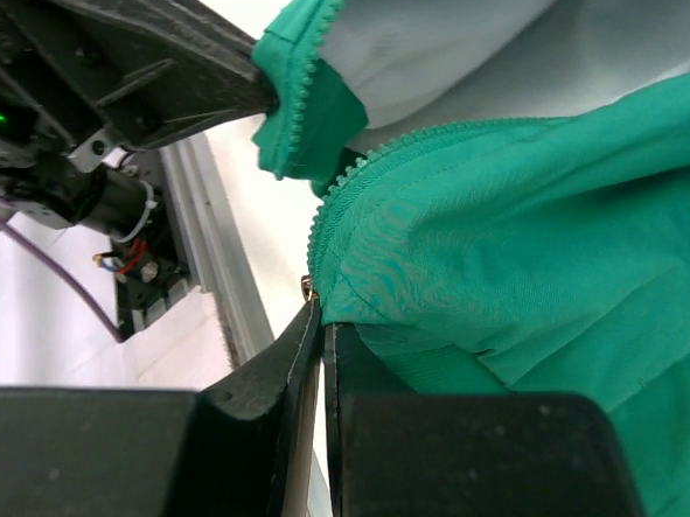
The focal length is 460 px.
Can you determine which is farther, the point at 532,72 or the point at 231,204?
the point at 231,204

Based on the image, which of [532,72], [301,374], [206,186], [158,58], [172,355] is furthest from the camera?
[206,186]

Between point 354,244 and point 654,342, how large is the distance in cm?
13.3

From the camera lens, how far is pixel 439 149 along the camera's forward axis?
0.146 meters

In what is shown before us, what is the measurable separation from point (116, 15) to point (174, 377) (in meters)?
0.289

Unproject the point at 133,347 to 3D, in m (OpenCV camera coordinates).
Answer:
(-0.191, 0.080, 0.411)

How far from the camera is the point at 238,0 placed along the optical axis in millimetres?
520

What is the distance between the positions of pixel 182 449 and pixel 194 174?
0.450 meters

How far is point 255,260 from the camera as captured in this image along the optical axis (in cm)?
36.0

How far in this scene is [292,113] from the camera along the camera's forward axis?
5.49 inches

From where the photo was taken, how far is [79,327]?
1.557ft

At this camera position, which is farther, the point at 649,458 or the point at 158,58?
the point at 649,458

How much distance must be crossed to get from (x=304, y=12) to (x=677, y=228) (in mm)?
160

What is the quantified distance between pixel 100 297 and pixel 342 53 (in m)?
0.423

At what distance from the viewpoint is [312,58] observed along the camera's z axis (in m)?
0.128

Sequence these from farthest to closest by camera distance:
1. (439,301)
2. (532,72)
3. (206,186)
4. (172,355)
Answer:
(206,186) > (172,355) > (532,72) > (439,301)

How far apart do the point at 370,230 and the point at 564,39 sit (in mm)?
225

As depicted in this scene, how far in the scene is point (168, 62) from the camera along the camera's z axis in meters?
0.152

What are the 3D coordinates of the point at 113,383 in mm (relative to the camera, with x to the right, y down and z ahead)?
(-209, 113, 409)

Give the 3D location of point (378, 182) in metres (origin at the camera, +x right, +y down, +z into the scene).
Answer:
(0.010, -0.023, 0.139)

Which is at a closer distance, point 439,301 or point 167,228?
point 439,301

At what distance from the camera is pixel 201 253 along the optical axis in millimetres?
400

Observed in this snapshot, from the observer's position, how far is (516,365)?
0.521ft
